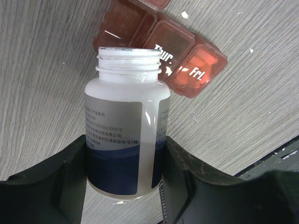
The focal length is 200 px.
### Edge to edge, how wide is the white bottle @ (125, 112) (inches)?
Approx. 1.8 in.

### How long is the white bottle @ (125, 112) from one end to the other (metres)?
Approx. 0.086 m.

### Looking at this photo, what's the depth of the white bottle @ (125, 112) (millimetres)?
Approx. 99 mm.

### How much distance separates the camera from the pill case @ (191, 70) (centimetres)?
Approx. 13.8 cm.

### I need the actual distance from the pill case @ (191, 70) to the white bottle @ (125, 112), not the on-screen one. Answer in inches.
Approx. 2.6 in.

